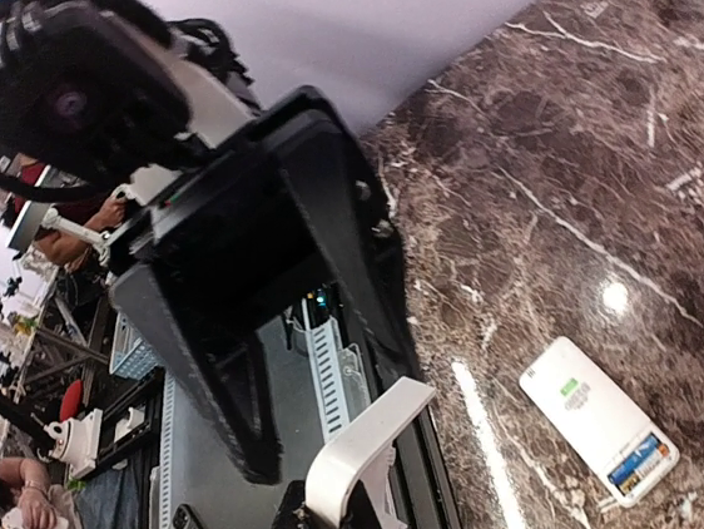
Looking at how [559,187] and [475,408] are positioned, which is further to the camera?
[559,187]

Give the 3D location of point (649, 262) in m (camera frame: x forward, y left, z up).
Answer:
(0.301, -0.249, 0.004)

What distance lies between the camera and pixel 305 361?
1.701ft

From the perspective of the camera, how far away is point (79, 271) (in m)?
3.020

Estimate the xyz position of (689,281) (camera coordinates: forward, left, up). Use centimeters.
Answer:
(27.0, -26.9, -1.1)

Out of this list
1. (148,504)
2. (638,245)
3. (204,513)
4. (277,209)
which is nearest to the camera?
(277,209)

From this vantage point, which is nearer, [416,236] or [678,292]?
[678,292]

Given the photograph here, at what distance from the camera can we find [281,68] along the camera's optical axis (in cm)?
62.2

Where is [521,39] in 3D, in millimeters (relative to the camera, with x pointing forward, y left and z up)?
(543, -254, 331)

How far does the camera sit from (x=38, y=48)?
62 millimetres

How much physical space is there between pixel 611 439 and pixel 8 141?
1.145 feet

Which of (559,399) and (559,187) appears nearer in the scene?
(559,399)

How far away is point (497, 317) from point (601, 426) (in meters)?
0.146

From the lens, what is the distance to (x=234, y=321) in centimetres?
16.3

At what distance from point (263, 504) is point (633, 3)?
80.0 centimetres

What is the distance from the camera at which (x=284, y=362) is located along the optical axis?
54.2 cm

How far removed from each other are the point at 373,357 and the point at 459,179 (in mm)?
232

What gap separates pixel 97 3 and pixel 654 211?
40.6cm

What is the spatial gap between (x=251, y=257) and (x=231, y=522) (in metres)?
0.459

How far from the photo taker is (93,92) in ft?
0.260

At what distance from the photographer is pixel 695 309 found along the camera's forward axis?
0.258 m

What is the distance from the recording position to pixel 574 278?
13.59 inches

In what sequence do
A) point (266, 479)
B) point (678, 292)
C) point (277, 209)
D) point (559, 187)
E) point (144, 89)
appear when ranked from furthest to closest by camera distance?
point (559, 187), point (678, 292), point (277, 209), point (266, 479), point (144, 89)
